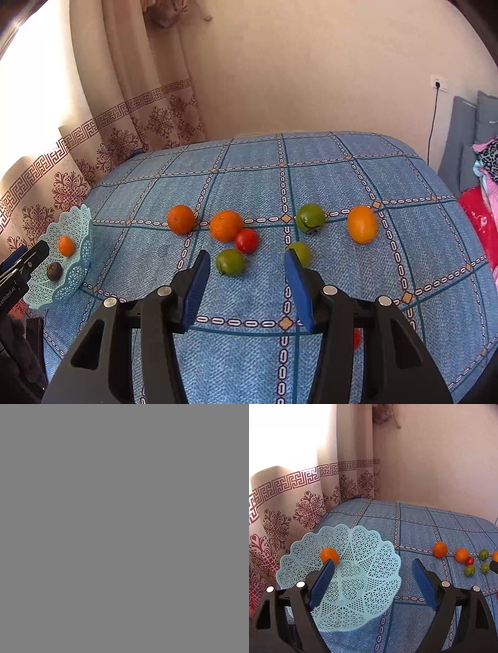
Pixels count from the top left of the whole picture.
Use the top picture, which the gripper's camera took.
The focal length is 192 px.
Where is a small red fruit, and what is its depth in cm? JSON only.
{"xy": [246, 240], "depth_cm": 20.1}
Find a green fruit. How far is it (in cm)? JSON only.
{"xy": [230, 263], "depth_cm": 18.0}
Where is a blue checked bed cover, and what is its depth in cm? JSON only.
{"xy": [342, 279], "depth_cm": 16.3}
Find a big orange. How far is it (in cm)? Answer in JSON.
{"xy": [226, 225], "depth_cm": 21.1}
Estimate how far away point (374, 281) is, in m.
0.150
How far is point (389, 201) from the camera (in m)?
0.211
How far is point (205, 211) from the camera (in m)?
0.271
